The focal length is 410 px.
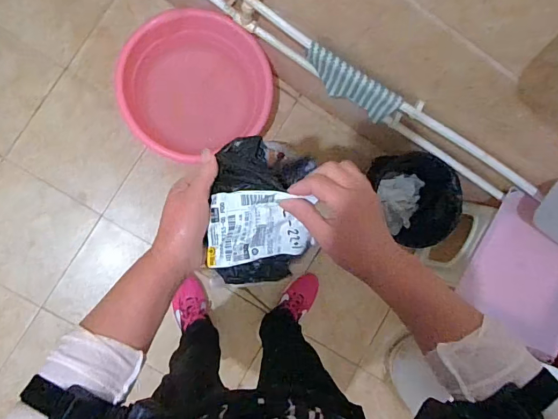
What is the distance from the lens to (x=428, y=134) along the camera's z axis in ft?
3.394

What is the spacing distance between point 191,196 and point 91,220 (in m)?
0.873

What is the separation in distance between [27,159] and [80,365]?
0.956 metres

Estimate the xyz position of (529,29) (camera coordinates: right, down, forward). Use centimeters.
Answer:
(37.6, -27.0, 63.2)

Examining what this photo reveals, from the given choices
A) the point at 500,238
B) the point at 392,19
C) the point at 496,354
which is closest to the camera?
the point at 496,354

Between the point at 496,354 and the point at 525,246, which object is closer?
the point at 496,354

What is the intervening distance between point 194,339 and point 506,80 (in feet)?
2.865

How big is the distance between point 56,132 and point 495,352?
3.724 feet

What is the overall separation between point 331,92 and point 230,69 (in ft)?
1.061

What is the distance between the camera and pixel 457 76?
0.802 metres

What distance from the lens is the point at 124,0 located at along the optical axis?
3.647 ft

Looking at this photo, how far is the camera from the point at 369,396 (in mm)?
1225

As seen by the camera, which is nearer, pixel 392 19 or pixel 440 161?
pixel 392 19

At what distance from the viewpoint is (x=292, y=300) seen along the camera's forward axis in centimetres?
114.8

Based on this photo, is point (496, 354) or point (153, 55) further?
point (153, 55)

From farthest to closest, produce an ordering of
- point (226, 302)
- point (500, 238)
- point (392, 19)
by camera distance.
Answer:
point (226, 302), point (500, 238), point (392, 19)

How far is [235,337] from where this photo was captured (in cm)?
119.0

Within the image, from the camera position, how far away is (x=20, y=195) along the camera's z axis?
3.521 ft

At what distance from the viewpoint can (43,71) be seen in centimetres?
108.8

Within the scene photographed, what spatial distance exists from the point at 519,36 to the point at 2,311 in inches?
51.39

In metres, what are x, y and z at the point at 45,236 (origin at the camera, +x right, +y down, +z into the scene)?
(-0.626, 0.073, 1.083)

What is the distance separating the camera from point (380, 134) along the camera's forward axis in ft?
4.009

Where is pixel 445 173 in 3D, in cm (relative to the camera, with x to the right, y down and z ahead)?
(42.6, -9.1, 107.2)
